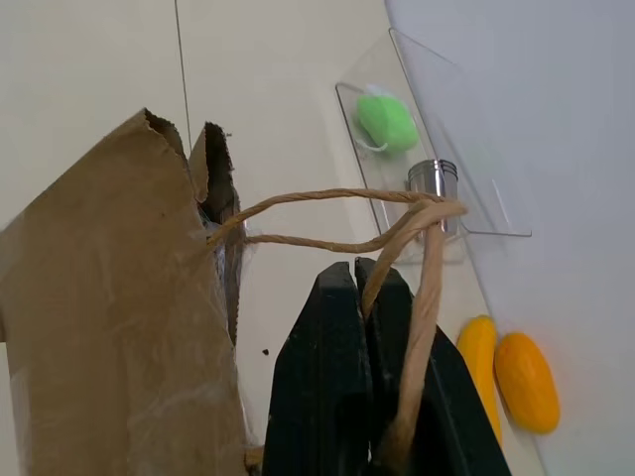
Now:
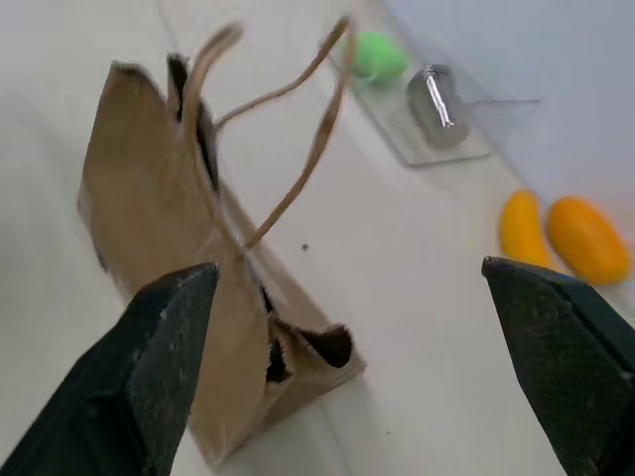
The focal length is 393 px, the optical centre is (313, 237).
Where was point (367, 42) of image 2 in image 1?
[388, 109]
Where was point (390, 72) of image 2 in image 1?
[399, 148]
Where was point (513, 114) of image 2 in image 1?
[499, 232]
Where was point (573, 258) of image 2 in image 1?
[512, 400]
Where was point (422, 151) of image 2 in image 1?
hidden
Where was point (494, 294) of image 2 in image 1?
on the gripper
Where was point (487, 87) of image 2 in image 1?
[483, 195]
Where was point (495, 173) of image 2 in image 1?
[462, 280]
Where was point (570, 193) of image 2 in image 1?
[525, 330]
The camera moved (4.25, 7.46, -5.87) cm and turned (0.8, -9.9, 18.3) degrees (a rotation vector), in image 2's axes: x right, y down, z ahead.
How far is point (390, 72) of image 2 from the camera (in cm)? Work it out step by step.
In image 1: (399, 148)
Lens distortion: small
Corrected for the turn = (399, 148) rotated by (-0.8, 9.9, -18.3) degrees = (438, 115)
Parallax in x = 438 − 390 = 48 px
Pixels from centre = 438 − 313 = 125 px
Depth = (focal length × move right − pixels from centre × move ahead) ÷ parallax = (393 × 4.25 − 125 × (-5.87)) ÷ 48 = (1670.25 − (-733.75)) ÷ 48 = 2404 ÷ 48 = 50.1 cm
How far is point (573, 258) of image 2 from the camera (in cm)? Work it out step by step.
In image 1: (512, 400)
Lens distortion: small
Corrected for the turn = (512, 400) rotated by (-0.8, 9.9, -18.3) degrees = (657, 335)
Parallax in x = 657 − 573 = 84 px
Pixels from centre = 657 − 313 = 344 px
Depth = (focal length × move right − pixels from centre × move ahead) ÷ parallax = (393 × 4.25 − 344 × (-5.87)) ÷ 84 = (1670.25 − (-2019.28)) ÷ 84 = 3689.53 ÷ 84 = 43.9 cm
